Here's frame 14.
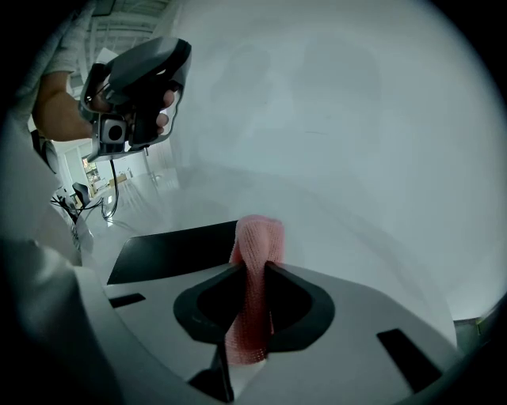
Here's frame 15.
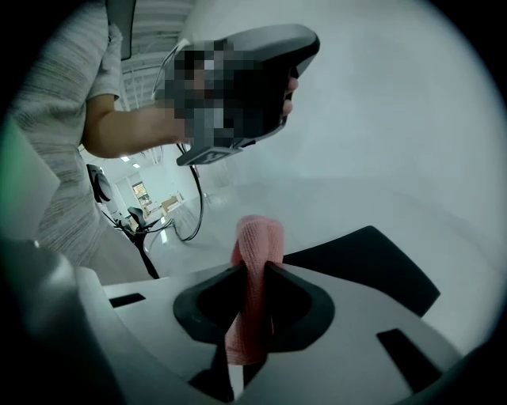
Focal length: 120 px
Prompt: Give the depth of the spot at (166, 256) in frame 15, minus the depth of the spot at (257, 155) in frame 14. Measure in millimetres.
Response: -147 mm.

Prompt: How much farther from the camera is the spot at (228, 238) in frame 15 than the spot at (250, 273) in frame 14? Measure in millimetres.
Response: 186 mm.

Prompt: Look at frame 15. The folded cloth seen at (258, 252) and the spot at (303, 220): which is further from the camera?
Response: The spot at (303, 220).

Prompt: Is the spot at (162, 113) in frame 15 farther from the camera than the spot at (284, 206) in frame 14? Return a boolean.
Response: False

